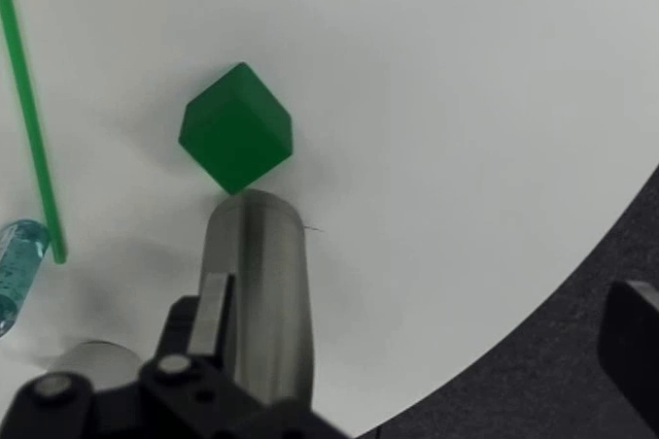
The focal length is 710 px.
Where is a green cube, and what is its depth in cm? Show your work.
Location: (236, 119)
Edges: (203, 91), (269, 170)
Apparent span = sqrt((269 - 203)^2 + (170 - 91)^2) = 103 px
True span: about 6.6 cm
Depth = focal length * true span / apparent span = 710 * 6.6 / 103 = 45.5 cm
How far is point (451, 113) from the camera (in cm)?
47.0
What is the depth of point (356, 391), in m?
0.614
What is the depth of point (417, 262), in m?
0.540
